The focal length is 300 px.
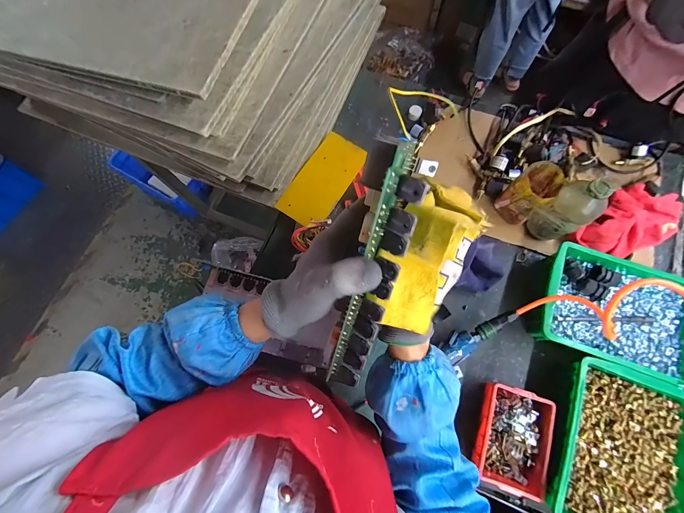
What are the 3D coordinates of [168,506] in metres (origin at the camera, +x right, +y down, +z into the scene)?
(-0.090, 0.130, 0.157)

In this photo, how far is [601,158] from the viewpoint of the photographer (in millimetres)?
640

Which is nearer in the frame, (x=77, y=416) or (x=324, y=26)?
(x=77, y=416)

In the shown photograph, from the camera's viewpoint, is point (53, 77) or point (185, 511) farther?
point (53, 77)

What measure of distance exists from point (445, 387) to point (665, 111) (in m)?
0.749

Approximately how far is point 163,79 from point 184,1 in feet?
0.451

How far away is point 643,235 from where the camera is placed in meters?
0.560

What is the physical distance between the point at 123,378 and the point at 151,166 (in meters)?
1.007

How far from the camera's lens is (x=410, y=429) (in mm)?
293

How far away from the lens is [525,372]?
1.773 ft

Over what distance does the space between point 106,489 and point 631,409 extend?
64.9 cm

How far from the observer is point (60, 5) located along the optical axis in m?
0.413

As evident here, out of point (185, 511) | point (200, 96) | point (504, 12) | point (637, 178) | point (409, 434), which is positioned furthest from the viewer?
point (504, 12)

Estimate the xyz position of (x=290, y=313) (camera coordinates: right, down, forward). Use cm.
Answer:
(-4.5, 5.0, 26.7)

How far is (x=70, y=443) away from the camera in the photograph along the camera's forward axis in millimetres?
193

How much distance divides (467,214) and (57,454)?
0.338 m

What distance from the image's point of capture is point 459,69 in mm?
1731

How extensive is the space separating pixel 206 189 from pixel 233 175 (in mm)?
1094

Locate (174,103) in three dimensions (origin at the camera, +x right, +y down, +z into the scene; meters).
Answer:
(-0.222, -0.202, 0.400)

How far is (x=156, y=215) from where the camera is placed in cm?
147.3

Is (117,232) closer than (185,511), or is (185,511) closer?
(185,511)

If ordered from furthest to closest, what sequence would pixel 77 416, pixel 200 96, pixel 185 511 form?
pixel 200 96 → pixel 77 416 → pixel 185 511

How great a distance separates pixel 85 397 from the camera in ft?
0.728
